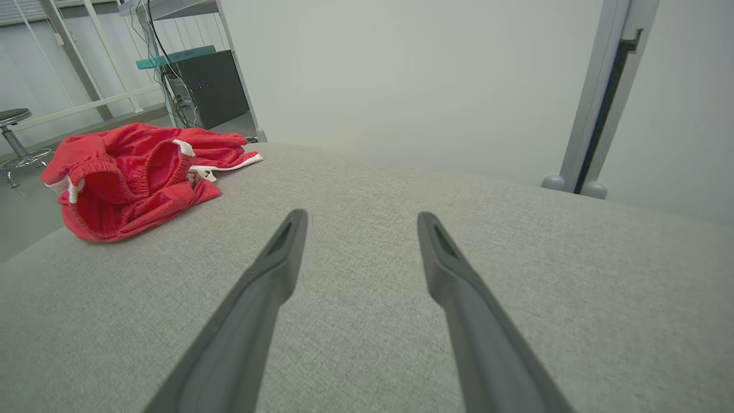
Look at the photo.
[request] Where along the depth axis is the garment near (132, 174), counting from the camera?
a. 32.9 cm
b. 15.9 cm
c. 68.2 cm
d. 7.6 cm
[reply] a
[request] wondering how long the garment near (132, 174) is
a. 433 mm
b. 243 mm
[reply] b
